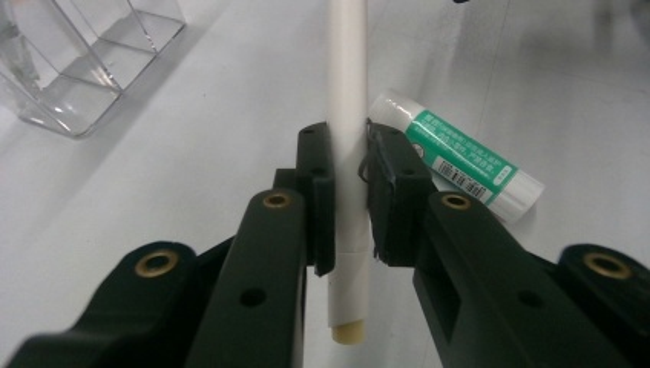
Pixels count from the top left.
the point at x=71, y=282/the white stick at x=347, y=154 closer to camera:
The white stick at x=347, y=154.
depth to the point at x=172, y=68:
9.6 inches.
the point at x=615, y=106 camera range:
8.4 inches.
